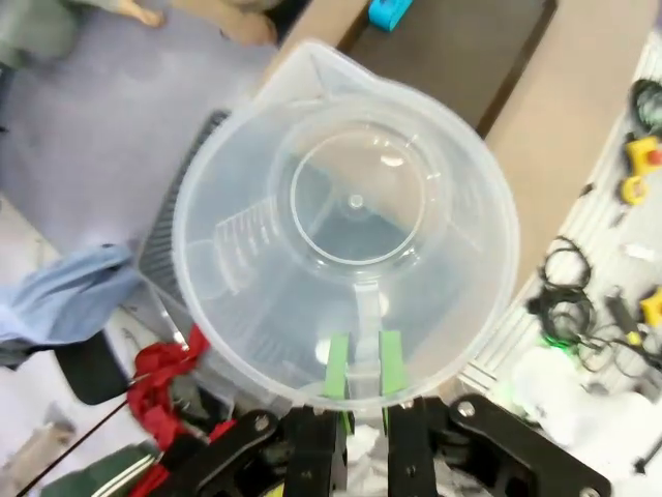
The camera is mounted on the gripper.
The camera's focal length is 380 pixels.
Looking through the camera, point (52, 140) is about 1.68 m away.
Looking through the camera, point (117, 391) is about 1.44 m away.
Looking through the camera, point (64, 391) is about 2.00 m away.
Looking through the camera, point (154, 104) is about 1.57 m away.
